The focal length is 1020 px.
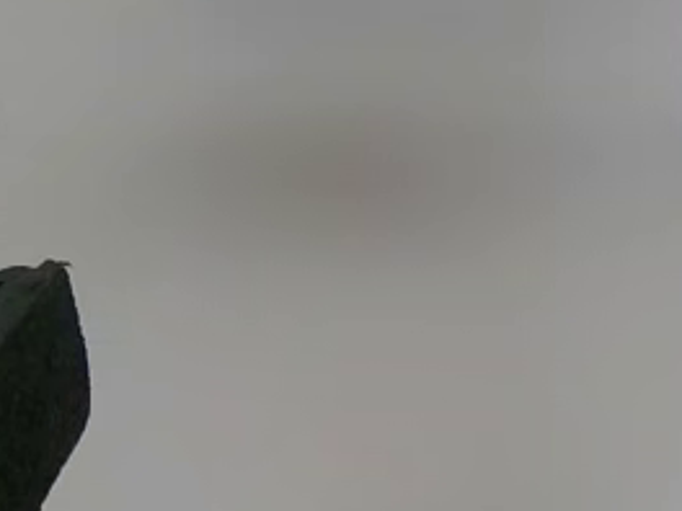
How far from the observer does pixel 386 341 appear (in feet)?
1.500

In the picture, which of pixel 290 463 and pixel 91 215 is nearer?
pixel 290 463

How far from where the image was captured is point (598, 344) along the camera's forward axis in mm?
443

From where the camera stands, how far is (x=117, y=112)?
0.522 metres

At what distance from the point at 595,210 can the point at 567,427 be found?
105 mm

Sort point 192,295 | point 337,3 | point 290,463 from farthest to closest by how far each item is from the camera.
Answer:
point 337,3, point 192,295, point 290,463

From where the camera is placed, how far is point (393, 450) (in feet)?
1.436

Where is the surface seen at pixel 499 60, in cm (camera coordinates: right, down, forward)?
(8.1, -9.9, 50.7)

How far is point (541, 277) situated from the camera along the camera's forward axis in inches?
18.07

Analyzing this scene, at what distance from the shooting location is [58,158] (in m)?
0.515

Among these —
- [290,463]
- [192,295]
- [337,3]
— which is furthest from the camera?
[337,3]

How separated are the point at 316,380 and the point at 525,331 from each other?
3.73 inches

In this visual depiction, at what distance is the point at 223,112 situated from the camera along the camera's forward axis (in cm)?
51.5

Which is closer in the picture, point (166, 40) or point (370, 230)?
point (370, 230)

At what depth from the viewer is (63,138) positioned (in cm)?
51.9

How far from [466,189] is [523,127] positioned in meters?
0.044

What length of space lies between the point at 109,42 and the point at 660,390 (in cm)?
32.4

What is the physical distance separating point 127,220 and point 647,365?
249 mm

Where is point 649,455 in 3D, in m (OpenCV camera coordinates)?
(0.132, 0.086, 0.421)

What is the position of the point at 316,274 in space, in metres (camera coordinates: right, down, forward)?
(-0.010, 0.009, 0.474)

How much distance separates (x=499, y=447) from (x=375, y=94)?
0.613ft

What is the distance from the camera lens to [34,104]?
0.529 metres
